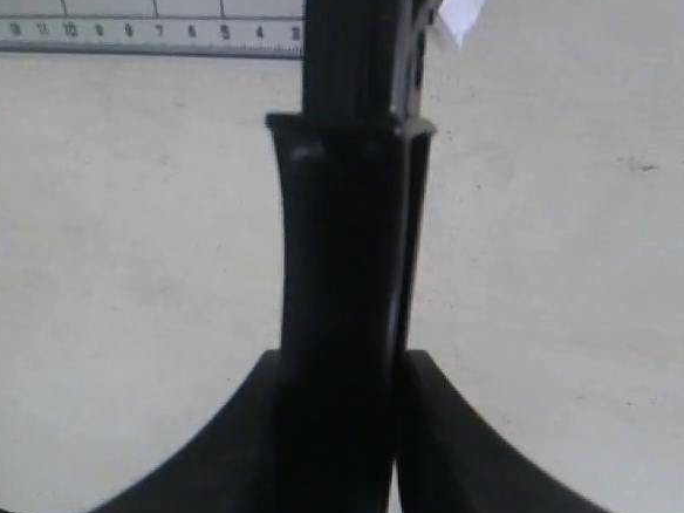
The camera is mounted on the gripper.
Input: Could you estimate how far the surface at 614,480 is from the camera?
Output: 24.3cm.
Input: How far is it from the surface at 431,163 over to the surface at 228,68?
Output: 7.8cm.
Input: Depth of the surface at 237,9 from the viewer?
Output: 15.0cm.
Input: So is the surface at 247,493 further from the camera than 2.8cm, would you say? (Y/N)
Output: Y.
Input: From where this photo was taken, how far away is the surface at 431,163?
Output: 19.6cm.
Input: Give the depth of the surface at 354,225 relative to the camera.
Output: 8.4cm.
